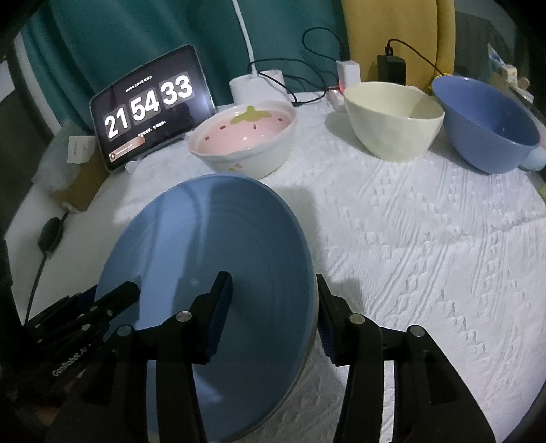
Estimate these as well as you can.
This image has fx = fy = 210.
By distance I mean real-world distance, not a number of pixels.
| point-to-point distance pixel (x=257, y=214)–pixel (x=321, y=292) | 70 mm |
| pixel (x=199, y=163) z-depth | 280 mm |
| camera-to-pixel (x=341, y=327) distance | 72 mm |
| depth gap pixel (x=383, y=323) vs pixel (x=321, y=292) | 22 mm |
